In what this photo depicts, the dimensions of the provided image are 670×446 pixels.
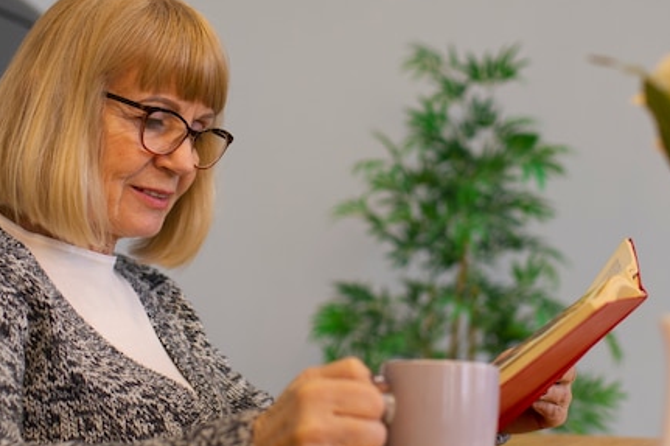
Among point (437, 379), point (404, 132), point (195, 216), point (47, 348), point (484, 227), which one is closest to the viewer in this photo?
point (437, 379)

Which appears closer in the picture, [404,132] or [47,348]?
[47,348]

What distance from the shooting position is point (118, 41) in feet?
4.40

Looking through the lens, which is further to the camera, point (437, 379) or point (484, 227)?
point (484, 227)

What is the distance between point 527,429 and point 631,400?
222 cm

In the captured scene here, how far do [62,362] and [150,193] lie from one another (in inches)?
11.8

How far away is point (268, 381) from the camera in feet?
12.4

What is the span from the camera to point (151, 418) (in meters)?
1.22

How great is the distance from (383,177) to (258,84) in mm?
828

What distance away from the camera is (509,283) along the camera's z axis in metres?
3.49

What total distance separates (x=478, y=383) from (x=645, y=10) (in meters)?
2.86

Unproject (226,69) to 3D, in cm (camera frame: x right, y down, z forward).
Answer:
(-13, -19, 142)

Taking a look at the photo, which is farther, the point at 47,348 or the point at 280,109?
the point at 280,109

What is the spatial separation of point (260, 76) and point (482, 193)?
3.48ft

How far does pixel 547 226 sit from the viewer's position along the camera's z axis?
3.47m

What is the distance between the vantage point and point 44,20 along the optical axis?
4.51 ft

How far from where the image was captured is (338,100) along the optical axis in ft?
12.4

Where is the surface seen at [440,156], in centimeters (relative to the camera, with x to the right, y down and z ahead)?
(30, -19, 323)

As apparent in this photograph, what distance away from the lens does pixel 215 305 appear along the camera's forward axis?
388 centimetres

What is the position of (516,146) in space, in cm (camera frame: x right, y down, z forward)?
(49, -21, 313)

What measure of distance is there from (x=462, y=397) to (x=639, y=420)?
2720 millimetres

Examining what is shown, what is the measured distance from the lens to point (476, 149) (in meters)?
3.45

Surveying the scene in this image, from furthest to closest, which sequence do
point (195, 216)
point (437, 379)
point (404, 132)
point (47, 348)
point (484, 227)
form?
point (404, 132)
point (484, 227)
point (195, 216)
point (47, 348)
point (437, 379)
